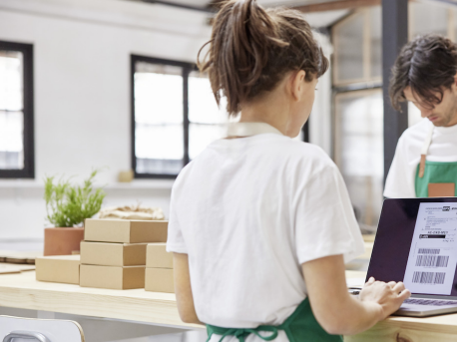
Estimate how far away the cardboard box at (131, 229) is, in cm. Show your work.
Edge pixels: (84, 230), (166, 232)
Real size ≈ 24.9 cm
Size in pixels = √((166 − 84)² + (232 − 230)²) = 82 px
Focal length ≈ 710 px
Distance = focal length × real size / size in pixels = 710 × 24.9 / 82 = 215.6 cm
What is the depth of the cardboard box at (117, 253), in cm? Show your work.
Edge pixels: (80, 253), (145, 255)
Real size ≈ 19.4 cm
Size in pixels = √((145 − 80)² + (255 − 253)²) = 65 px
Distance = focal length × real size / size in pixels = 710 × 19.4 / 65 = 211.9 cm
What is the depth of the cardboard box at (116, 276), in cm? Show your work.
Edge pixels: (79, 276), (144, 278)
Real size ≈ 19.1 cm
Size in pixels = √((144 − 79)² + (278 − 276)²) = 65 px
Distance = focal length × real size / size in pixels = 710 × 19.1 / 65 = 208.6 cm
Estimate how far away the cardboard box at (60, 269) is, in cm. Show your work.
Edge pixels: (35, 269), (79, 269)
Real size ≈ 14.0 cm
Size in pixels = 79 − 35 = 44 px
Distance = focal length × real size / size in pixels = 710 × 14.0 / 44 = 225.9 cm
